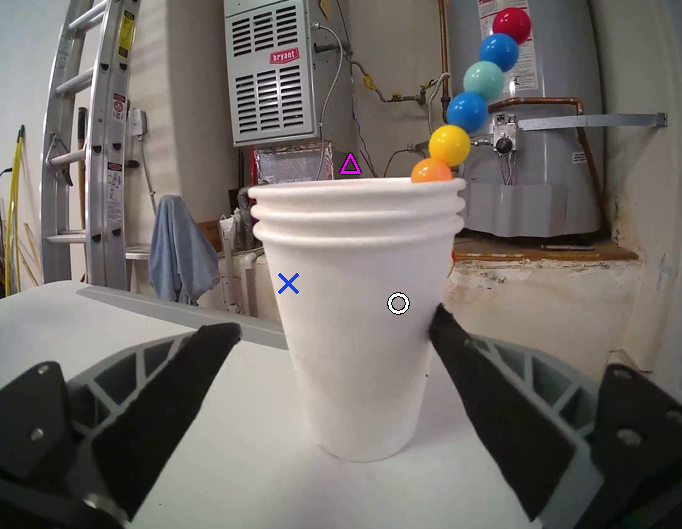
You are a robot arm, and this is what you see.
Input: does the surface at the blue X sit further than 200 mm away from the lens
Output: no
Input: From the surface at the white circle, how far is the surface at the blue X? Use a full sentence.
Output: The distance of the surface at the white circle from the surface at the blue X is about 41 mm.
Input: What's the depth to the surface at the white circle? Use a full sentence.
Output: From the viewpoint of this photo, the surface at the white circle is 107 mm away.
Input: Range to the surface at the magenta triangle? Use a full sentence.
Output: The depth at the surface at the magenta triangle is 1552 mm.
